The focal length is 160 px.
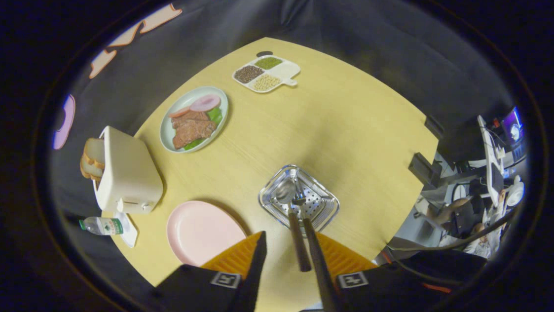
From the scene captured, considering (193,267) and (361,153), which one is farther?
(361,153)

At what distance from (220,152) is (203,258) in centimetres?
27.3

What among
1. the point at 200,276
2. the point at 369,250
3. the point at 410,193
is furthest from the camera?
the point at 410,193

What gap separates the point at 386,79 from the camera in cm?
52.3

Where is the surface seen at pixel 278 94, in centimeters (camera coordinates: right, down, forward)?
(0.1, -17.9, 37.9)

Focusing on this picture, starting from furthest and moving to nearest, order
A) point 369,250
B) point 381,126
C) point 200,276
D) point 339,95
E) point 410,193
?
point 339,95 > point 381,126 > point 410,193 > point 369,250 > point 200,276

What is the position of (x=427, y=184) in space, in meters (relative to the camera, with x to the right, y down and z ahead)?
(0.365, 0.068, 0.259)

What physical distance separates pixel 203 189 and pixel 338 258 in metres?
0.306

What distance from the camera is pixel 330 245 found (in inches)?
3.86

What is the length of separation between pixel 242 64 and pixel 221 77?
0.084m

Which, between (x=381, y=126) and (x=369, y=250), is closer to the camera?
(x=369, y=250)

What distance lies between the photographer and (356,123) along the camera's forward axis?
0.337m

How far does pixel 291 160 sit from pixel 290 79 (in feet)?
0.811

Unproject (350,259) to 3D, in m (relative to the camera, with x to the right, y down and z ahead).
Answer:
(0.045, 0.075, 0.074)

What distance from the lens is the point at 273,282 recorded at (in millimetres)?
236

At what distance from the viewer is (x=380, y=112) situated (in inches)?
13.49

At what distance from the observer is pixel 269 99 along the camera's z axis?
37.5 cm

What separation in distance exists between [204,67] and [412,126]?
72.5 cm

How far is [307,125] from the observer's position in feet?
1.131

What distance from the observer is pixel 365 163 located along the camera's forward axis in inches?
11.99

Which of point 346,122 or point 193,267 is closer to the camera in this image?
point 193,267

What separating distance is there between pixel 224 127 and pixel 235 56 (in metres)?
0.340

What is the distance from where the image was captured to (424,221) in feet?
2.541
